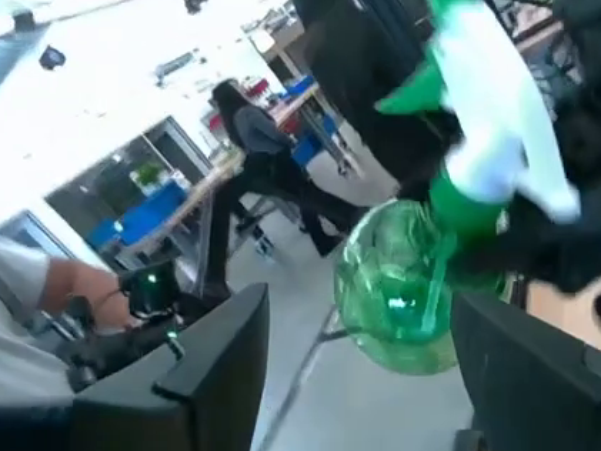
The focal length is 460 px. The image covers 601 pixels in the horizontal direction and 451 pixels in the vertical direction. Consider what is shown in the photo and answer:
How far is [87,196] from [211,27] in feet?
7.282

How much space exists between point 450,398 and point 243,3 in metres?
4.833

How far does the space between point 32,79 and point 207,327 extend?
493.6cm

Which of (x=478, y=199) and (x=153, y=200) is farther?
(x=153, y=200)

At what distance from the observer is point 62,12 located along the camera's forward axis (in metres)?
2.783

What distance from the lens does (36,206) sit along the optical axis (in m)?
4.292

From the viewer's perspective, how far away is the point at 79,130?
4.491 m

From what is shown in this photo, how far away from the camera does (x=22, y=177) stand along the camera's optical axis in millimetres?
4284

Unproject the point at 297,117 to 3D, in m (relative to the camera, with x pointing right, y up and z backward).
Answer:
(-0.022, 1.169, -5.040)

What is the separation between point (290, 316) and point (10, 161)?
115.46 inches

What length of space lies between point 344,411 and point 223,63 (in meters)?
4.204

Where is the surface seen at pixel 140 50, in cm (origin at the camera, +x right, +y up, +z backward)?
(-159.2, 175.0, -470.2)

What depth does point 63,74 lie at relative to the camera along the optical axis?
4.346m

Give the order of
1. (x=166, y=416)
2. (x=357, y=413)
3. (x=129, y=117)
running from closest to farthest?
(x=166, y=416), (x=357, y=413), (x=129, y=117)

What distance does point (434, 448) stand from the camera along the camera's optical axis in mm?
1569

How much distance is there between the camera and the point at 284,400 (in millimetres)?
2438

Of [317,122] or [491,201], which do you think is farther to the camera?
[317,122]

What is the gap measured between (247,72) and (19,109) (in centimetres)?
229.9

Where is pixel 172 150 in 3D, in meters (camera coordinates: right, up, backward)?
(-1.311, 0.770, -4.824)

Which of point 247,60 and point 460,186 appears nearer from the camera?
point 460,186

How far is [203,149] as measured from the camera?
4914mm

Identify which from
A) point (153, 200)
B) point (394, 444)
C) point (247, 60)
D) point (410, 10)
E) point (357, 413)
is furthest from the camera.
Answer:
point (247, 60)

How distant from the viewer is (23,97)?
4.202 m
